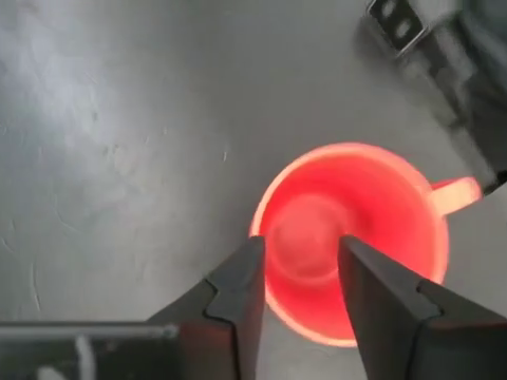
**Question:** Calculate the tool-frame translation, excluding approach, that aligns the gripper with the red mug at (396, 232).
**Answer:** Right 0.058 meters; down 0.029 meters

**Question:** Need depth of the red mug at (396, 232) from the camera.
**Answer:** 0.188 meters

